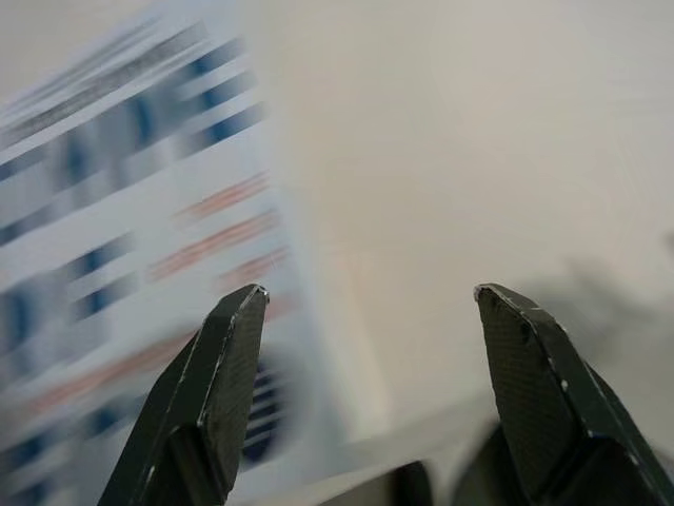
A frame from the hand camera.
Estimate how far from the lens point (534, 387) is. 77mm.
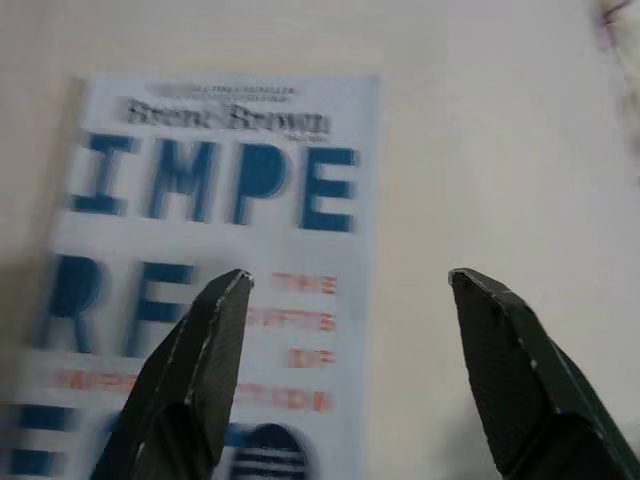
Estimate how far from the lens point (49, 212) is. 184mm.
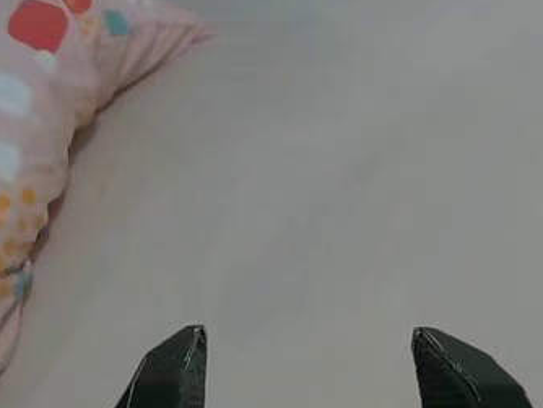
Estimate how far from the lens point (124, 327) is. 486mm.
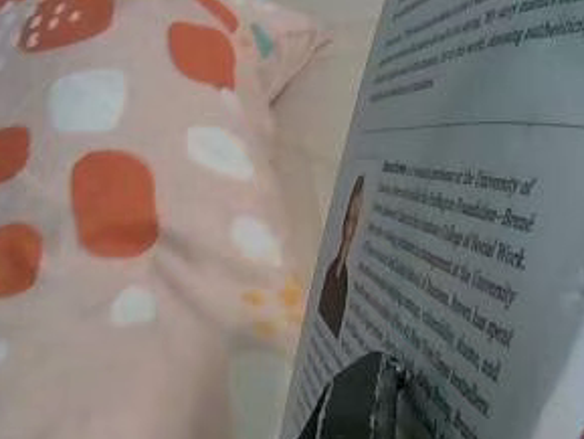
Estimate how far from the lens point (328, 332) is. 182mm.
